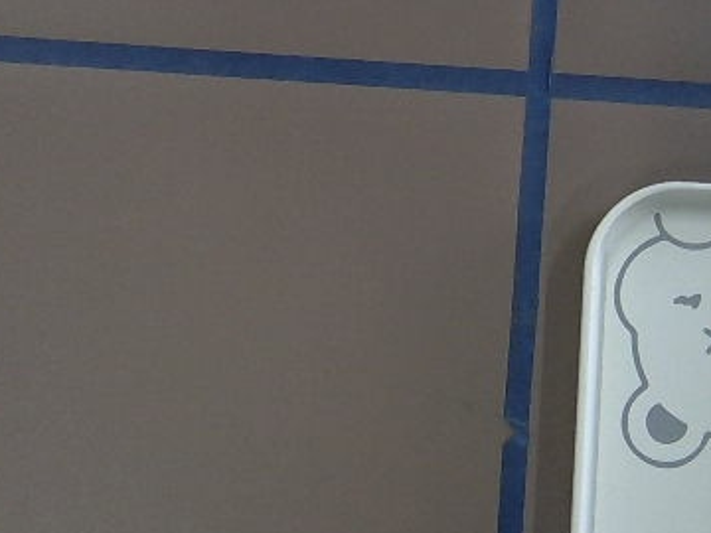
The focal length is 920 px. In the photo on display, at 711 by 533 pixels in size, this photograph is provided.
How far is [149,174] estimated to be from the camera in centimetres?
35.7

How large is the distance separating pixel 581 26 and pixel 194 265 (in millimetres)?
177

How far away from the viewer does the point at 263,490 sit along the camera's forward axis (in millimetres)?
357

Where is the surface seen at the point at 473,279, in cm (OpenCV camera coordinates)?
(4.6, 0.5, 35.9)

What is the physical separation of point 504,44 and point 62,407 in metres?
0.223

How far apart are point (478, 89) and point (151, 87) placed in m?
0.127

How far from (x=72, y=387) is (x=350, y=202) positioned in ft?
0.426

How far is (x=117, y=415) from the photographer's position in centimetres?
35.6

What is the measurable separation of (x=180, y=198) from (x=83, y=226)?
0.128ft

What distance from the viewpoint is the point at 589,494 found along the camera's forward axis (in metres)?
0.354

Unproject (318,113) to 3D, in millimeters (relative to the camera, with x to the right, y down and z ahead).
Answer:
(-14, -59, 358)

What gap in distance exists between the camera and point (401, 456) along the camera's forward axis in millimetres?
358

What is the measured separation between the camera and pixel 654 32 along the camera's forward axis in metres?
0.361

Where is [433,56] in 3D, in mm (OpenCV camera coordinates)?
(30, -82, 359)

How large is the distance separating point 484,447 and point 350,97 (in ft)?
0.479

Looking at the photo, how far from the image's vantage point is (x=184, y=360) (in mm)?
357

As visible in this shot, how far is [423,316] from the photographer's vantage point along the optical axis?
35.8 centimetres

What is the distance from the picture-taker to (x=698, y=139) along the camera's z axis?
36.1 centimetres
